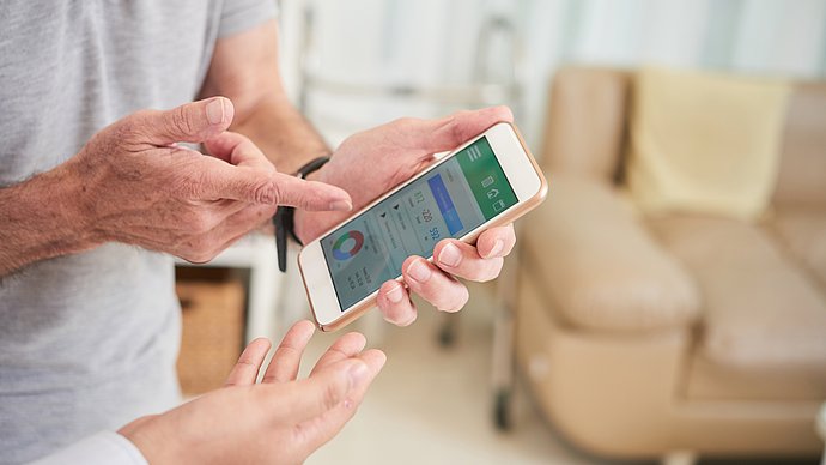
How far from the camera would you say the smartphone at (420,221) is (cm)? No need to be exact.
76cm

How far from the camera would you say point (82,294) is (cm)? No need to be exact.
74cm

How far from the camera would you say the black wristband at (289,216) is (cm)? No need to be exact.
80cm

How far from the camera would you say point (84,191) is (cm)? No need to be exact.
67cm

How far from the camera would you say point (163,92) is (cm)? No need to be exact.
76cm

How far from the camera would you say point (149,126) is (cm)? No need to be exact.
64cm

